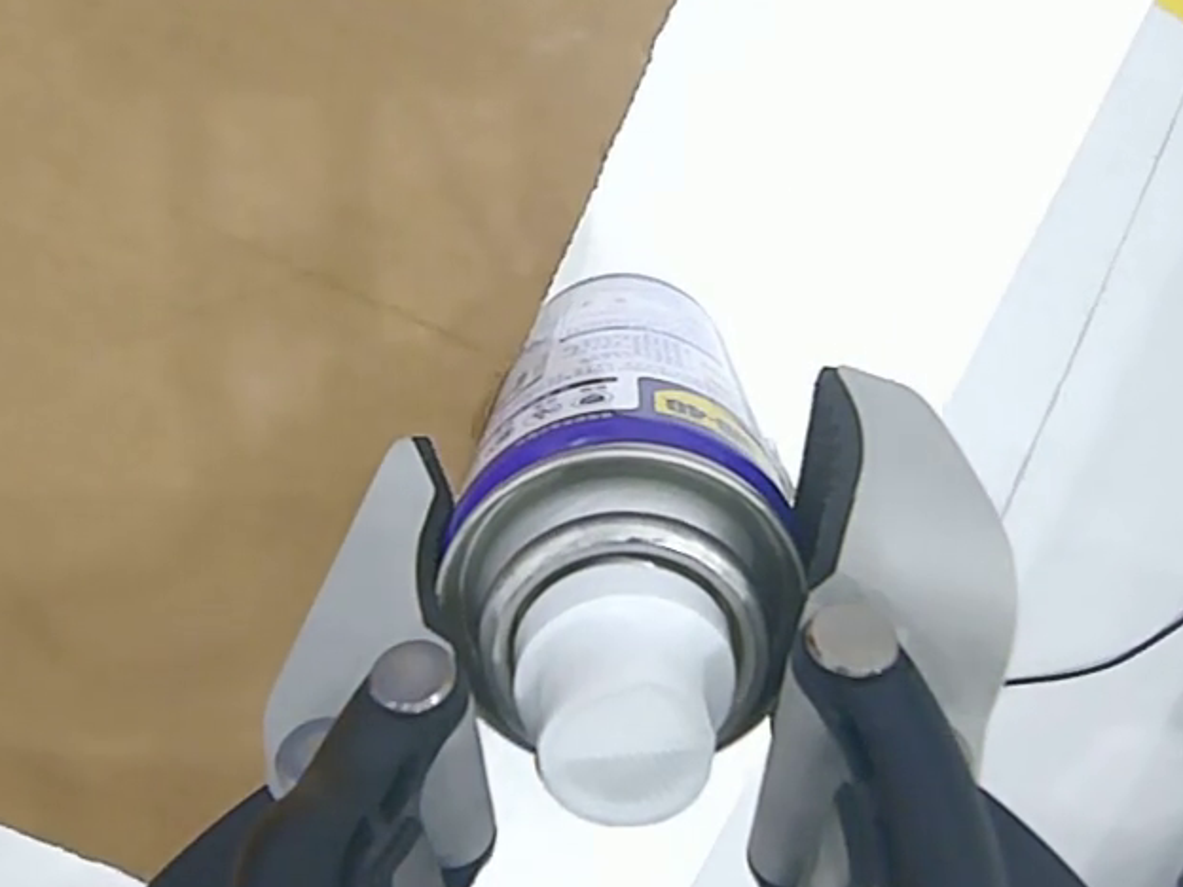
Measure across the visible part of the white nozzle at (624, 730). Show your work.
Actual span: about 2.5 cm
Opposite edges: (624, 560), (624, 823)
Apparent span = 823 - 560 = 263 px
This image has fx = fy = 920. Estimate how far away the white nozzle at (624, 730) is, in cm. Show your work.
Distance from the camera = focal length * actual span / apparent span = 920 * 2.5 / 263 = 8.7 cm
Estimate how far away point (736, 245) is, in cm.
35.2
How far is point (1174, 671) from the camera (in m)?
1.20
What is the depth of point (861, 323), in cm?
37.2
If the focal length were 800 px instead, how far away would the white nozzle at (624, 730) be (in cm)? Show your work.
Distance from the camera = focal length * actual span / apparent span = 800 * 2.5 / 263 = 7.6 cm
